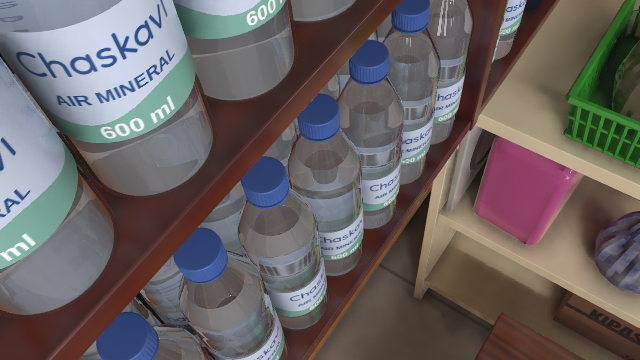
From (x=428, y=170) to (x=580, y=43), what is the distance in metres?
0.478

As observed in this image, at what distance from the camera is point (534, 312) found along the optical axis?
4.605 ft

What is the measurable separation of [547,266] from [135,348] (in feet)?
3.124

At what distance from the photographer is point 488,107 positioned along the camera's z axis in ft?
2.908

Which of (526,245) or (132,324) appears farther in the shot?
(526,245)

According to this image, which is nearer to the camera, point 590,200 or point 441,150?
point 441,150

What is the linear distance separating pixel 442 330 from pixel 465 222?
1.573ft

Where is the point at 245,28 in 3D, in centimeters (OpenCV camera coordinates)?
(-3.2, -6.5, 24.6)

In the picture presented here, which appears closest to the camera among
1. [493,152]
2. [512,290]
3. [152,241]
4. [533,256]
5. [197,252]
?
[152,241]

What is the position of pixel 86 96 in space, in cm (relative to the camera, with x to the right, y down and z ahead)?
(-8.1, -2.9, 19.8)

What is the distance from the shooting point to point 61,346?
0.739 ft

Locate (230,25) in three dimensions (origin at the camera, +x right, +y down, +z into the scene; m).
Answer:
(-0.038, -0.066, 0.242)

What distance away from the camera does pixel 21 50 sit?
7.13 inches

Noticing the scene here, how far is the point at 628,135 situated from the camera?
0.834m

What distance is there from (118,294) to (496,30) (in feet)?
1.529

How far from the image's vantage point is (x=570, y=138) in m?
0.837

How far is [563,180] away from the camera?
92.4 cm

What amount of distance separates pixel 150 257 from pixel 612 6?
0.999 metres

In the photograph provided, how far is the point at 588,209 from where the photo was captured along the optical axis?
1163mm

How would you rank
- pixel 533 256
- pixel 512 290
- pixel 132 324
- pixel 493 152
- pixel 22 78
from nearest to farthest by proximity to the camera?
1. pixel 22 78
2. pixel 132 324
3. pixel 493 152
4. pixel 533 256
5. pixel 512 290

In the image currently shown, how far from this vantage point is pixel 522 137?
861mm

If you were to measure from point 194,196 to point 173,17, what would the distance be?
0.273 ft
